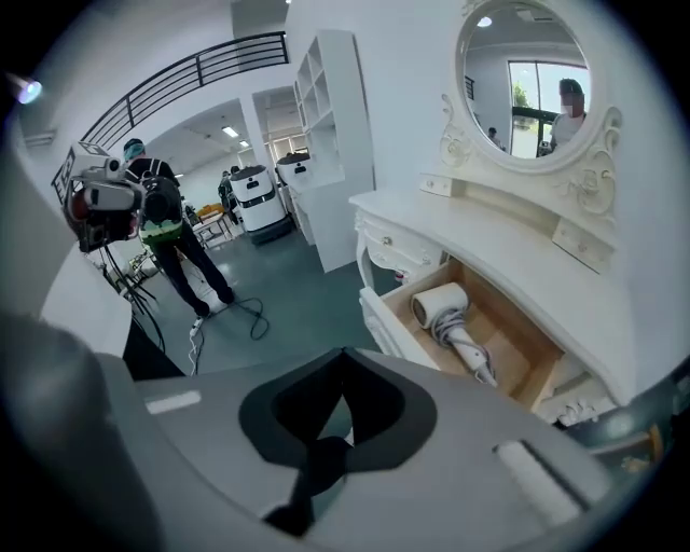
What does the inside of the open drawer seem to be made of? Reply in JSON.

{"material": "wood"}

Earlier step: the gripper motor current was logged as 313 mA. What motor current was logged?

313 mA

Tell me how far into the scene the hair dryer near (446, 314) sits, measured from the camera. (Unit: cm)

The z-distance from the camera to the hair dryer near (446, 314) is 28 cm.

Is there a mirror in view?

Yes, there is an oval mirror on the right.

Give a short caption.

Gripper facing a white vanity indoors

